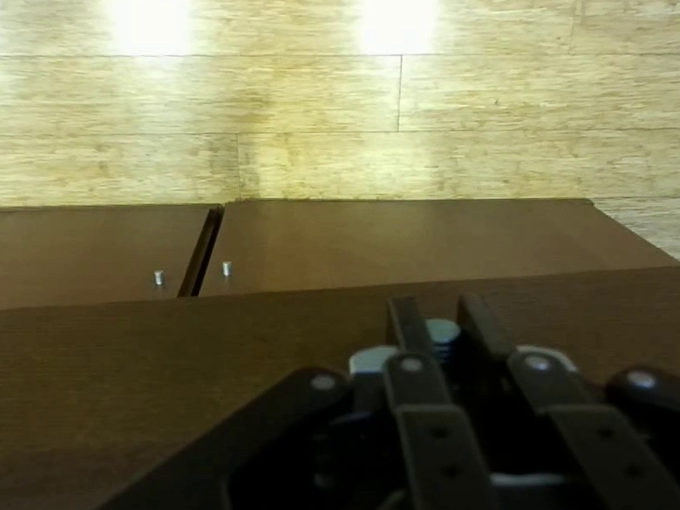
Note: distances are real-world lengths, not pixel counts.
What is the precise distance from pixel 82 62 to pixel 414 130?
617mm

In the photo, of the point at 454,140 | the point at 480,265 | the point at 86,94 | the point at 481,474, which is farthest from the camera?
the point at 454,140

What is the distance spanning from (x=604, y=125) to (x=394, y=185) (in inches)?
16.74

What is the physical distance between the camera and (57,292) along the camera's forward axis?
82.5 cm

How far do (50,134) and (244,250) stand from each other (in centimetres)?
49.0

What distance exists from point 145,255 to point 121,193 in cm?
30.0

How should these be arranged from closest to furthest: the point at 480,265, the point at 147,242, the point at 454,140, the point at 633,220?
the point at 480,265 → the point at 147,242 → the point at 454,140 → the point at 633,220

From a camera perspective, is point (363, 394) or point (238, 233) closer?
point (363, 394)

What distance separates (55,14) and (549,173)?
964 millimetres

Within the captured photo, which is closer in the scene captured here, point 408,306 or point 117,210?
point 408,306

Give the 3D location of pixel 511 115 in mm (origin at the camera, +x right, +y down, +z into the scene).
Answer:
(330, -268, 1218)

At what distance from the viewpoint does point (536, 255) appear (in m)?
0.961

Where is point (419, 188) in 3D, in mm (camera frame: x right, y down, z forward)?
(158, -133, 1257)

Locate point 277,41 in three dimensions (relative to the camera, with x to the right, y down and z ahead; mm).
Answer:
(-112, -383, 1127)

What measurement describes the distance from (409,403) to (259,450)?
0.028 m

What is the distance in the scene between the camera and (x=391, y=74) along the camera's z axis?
1167mm

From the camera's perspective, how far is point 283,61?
1.142 meters

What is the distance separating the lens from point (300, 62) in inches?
45.06

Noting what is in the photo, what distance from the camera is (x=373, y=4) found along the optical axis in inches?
44.01

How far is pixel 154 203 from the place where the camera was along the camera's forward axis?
122.0 cm

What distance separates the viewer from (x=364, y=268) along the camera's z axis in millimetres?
893

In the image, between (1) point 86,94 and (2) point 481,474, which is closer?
(2) point 481,474

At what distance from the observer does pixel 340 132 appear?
120.0 centimetres
